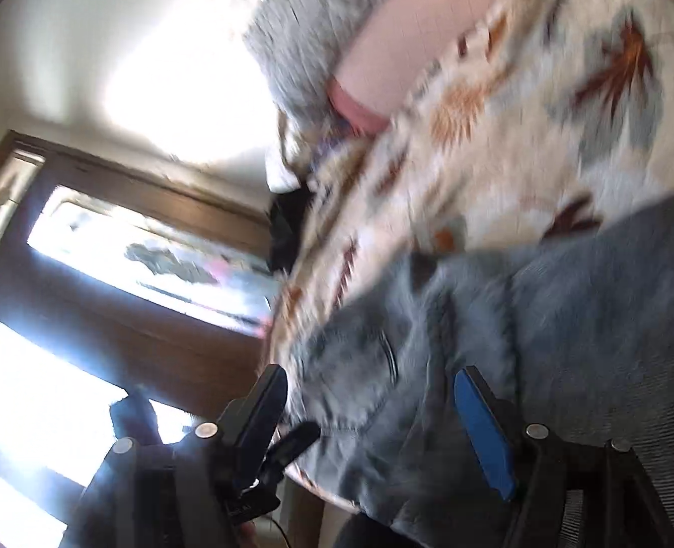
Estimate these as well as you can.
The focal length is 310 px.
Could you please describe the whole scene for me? The camera looks across what appears to be a bed with a patterned cover, where a piece of faded denim clothing is lying. Bright light comes through panes in a brown frame on the left, and a fluffy grey item and a pink one are near the top. Dark gripper parts are visible along the bottom.
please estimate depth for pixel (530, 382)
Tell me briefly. Pixel (530, 382) sits about 122 mm away.
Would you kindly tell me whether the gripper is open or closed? The gripper is open.
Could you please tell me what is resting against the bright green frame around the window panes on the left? The frame is brown, not green.
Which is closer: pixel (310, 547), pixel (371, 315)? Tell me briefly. Pretty sure it's pixel (371, 315).
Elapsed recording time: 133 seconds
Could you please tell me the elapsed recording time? 133 seconds
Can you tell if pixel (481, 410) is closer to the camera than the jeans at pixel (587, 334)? yes
